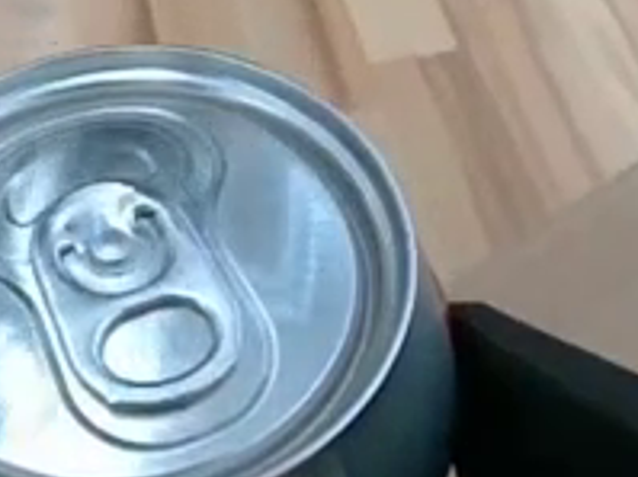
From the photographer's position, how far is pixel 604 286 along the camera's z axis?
252 millimetres

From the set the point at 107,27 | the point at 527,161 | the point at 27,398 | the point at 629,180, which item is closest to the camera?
the point at 27,398

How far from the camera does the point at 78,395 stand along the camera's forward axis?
0.086 meters

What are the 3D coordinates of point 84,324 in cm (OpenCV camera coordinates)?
(-2.0, 0.8, 8.9)

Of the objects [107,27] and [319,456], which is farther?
[107,27]

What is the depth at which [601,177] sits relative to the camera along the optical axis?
46.0 centimetres

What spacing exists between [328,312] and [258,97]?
1.00 inches

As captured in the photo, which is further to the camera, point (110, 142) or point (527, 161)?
point (527, 161)

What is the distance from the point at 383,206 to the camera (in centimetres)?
10.0

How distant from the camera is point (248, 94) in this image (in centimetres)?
10.6

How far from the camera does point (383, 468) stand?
3.59 inches

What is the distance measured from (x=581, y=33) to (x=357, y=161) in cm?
43.1

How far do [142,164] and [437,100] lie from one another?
39.4 centimetres

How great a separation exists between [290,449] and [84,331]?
2.0 cm

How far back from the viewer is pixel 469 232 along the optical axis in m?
0.442

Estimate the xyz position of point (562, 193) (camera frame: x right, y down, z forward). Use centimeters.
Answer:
(9.4, -1.9, 45.4)

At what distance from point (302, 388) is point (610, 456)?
23 mm

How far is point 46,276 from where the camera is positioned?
9.2 cm

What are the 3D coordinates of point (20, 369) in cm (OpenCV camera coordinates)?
(-2.5, 1.1, 8.7)

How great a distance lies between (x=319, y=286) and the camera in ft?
0.309

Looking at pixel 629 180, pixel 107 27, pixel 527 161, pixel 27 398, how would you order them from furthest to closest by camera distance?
1. pixel 107 27
2. pixel 527 161
3. pixel 629 180
4. pixel 27 398

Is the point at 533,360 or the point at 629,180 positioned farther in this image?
the point at 629,180
